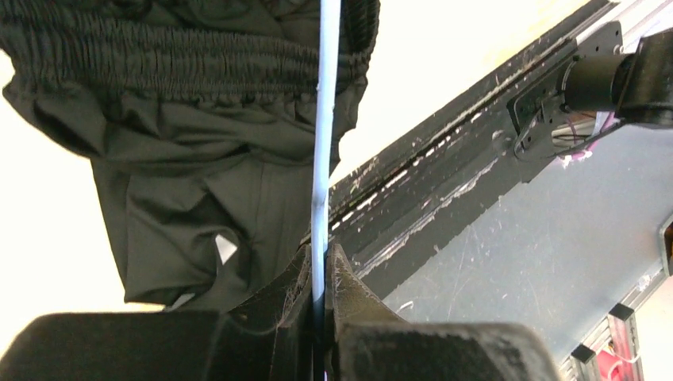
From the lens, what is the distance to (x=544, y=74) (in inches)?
15.63

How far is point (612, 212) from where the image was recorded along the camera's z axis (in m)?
0.540

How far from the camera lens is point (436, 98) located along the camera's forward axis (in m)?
0.347

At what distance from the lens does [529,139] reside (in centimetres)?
40.6

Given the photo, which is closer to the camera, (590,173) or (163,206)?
(163,206)

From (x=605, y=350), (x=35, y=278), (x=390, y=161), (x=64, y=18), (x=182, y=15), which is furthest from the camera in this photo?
(x=605, y=350)

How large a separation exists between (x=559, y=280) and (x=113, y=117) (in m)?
0.599

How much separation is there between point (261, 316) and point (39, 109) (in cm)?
15.6

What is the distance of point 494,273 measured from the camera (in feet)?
1.472

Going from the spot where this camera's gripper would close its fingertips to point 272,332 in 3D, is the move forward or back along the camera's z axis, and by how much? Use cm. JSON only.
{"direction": "back", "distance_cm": 10.5}

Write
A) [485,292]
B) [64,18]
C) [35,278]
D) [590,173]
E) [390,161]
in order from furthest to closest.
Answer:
[590,173]
[485,292]
[390,161]
[35,278]
[64,18]

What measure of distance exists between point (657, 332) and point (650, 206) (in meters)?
0.331

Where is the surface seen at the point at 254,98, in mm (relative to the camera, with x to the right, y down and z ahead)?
(-60, -66, 233)

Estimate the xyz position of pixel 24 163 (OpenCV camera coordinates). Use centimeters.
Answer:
(-20.6, -1.9, 21.9)

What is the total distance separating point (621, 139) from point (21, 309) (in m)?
0.711

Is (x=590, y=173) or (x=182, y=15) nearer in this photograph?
(x=182, y=15)

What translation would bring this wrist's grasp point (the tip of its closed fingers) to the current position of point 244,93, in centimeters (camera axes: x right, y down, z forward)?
(-5.7, -9.2, 7.9)

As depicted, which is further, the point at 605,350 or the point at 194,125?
the point at 605,350

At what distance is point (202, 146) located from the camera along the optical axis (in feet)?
0.634

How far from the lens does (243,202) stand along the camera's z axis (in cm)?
26.4

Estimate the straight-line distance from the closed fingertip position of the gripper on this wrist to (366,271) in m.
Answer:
0.217

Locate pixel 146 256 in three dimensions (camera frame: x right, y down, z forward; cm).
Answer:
(-14.3, 4.6, 24.8)

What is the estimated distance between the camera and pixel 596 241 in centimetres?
54.2

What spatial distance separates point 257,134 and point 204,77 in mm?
47

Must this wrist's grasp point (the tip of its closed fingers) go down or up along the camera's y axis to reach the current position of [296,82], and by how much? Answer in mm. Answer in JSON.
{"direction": "up", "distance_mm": 100}

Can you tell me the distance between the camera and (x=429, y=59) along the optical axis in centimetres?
33.2

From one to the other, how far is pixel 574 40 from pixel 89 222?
53.6 centimetres
